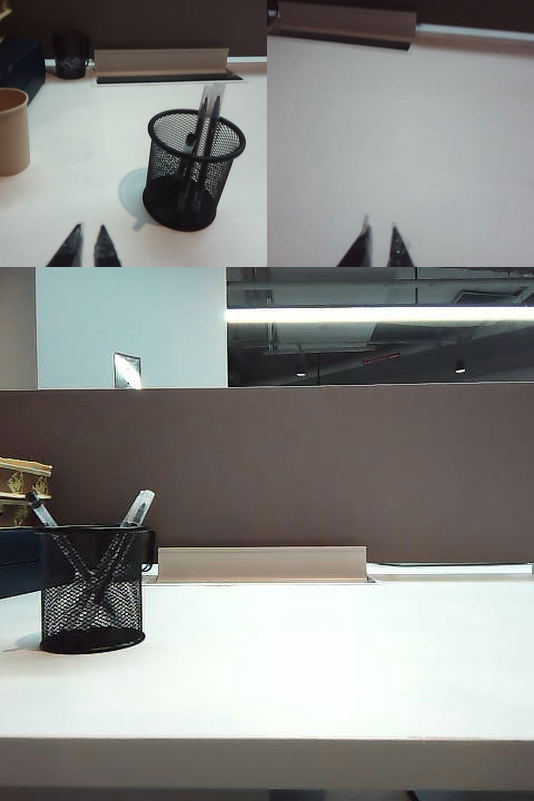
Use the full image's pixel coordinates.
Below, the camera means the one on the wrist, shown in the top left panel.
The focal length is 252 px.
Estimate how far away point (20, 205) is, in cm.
28.9
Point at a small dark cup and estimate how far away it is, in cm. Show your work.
Location: (70, 54)
Opposite edges: (70, 30), (70, 79)
Size in pixels = 79 - 30 = 49 px
Actual size ≈ 11.9 cm
Distance = focal length · actual size / size in pixels = 252 · 11.9 / 49 = 61.2 cm
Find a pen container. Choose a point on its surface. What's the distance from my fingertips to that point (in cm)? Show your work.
Where the fingertips would meet: at (90, 235), depth ≈ 9.5 cm
Pen container: at (193, 167), depth ≈ 22.0 cm
Ahead = object depth - fingertip depth = 22.0 - 9.5 = 12.5 cm
Right of the fingertips ≈ 7.8 cm
Down from the fingertips ≈ -0.9 cm
Straight-line distance = √(ahead² + right² + down²) = √(12.5² + 7.8² + (-0.9)²) = 14.8 cm
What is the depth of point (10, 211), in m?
0.281
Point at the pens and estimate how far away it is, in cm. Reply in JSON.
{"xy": [214, 112], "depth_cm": 26.4}
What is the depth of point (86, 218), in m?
0.275
